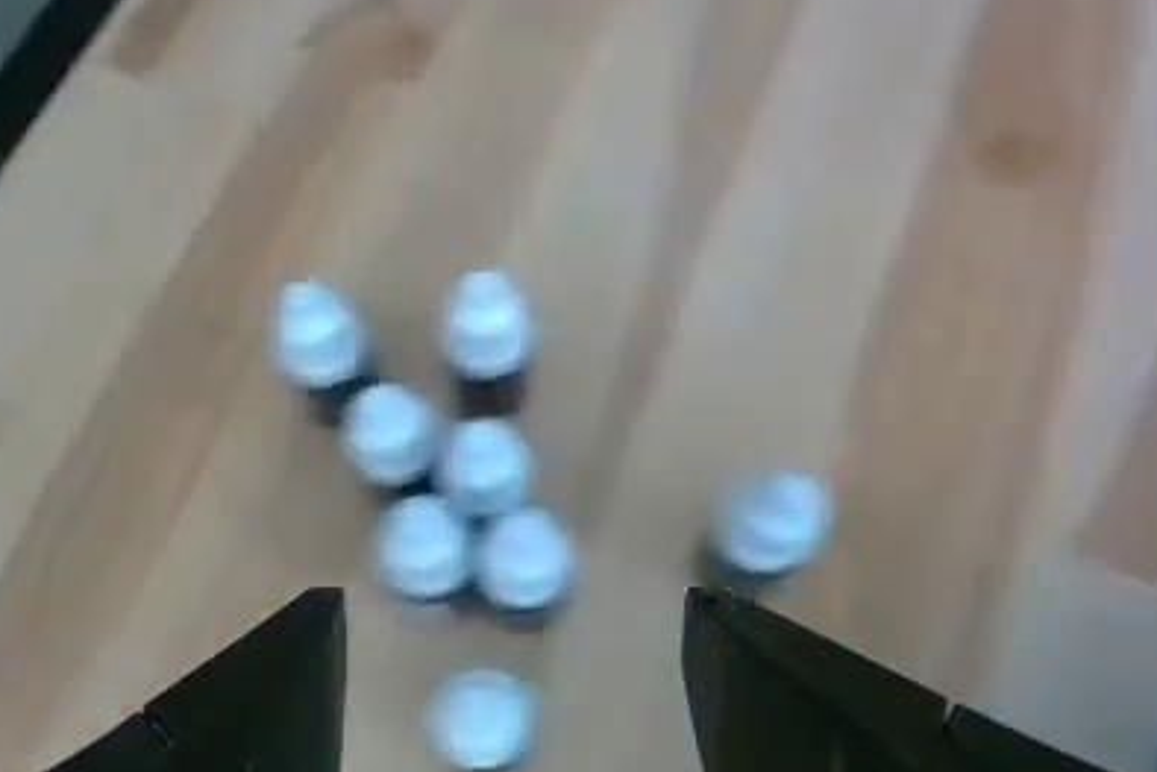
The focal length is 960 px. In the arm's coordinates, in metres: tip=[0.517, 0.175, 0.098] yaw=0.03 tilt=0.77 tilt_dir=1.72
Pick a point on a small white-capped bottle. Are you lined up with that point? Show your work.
Small white-capped bottle: pixel (321, 339)
Spot straight below the gripper: (552, 755)
Offset right in the image ~ -0.043 m
Offset up in the image ~ 0.076 m
Image right, in the arm's axes = (cos(yaw), sin(yaw)) = (cos(0.03), sin(0.03)) = (1.000, 0.030)
Image up, in the arm's axes = (-sin(yaw), cos(yaw)) = (-0.030, 1.000)
Move = offset right * image right + offset up * image up = -0.043 * (1.000, 0.030) + 0.076 * (-0.030, 1.000) = (-0.045, 0.075) m
New position = tip + move = (0.517, 0.175) + (-0.045, 0.075) = (0.472, 0.250) m
Length of the move = sqrt((-0.045)**2 + 0.075**2) = 0.087 m
Lined up (within 0.02 m)? 0.087 >= 0.02, so no
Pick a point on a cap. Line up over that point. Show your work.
Cap: pixel (491, 333)
Spot straight below the gripper: (552, 755)
Offset right in the image ~ -0.009 m
Offset up in the image ~ 0.076 m
Image right, in the arm's axes = (cos(yaw), sin(yaw)) = (cos(0.03), sin(0.03)) = (1.000, 0.030)
Image up, in the arm's axes = (-sin(yaw), cos(yaw)) = (-0.030, 1.000)
Move = offset right * image right + offset up * image up = -0.009 * (1.000, 0.030) + 0.076 * (-0.030, 1.000) = (-0.011, 0.076) m
New position = tip + move = (0.517, 0.175) + (-0.011, 0.076) = (0.506, 0.251) m
Length of the move = sqrt((-0.011)**2 + 0.076**2) = 0.077 m
Lined up to begin with (within 0.02 m)? 0.077 >= 0.02, so no
